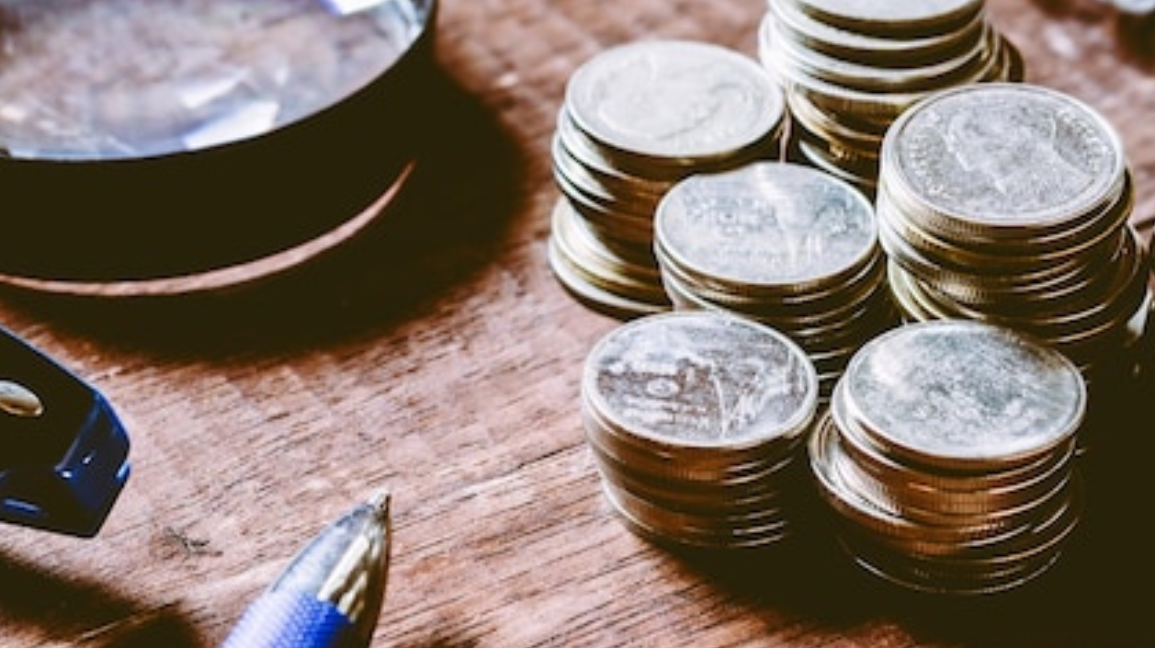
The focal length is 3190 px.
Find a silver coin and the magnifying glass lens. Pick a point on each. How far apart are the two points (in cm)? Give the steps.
Silver coin: pixel (1004, 158), depth ≈ 26.6 cm
Magnifying glass lens: pixel (125, 37), depth ≈ 31.9 cm
Gap in the image plane ≈ 8.0 cm
Depth gap = 31.9 − 26.6 = 5.3 cm
Total distance = √(gap in the image plane² + depth gap²) = √(8.0² + 5.3²) = 9.6 cm
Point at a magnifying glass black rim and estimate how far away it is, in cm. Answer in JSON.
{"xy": [103, 191], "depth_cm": 28.2}
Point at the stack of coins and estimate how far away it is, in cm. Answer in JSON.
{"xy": [1018, 221], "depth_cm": 25.8}
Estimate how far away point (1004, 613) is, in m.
0.26
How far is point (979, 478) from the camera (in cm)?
25.1
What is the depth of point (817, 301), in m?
0.27
